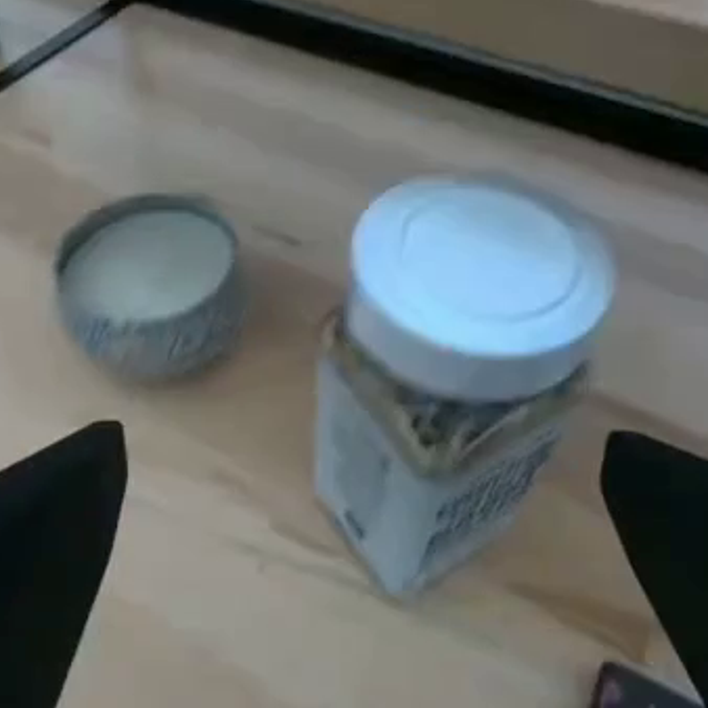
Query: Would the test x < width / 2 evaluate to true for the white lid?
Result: No.
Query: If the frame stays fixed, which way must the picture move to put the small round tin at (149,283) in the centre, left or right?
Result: Right.
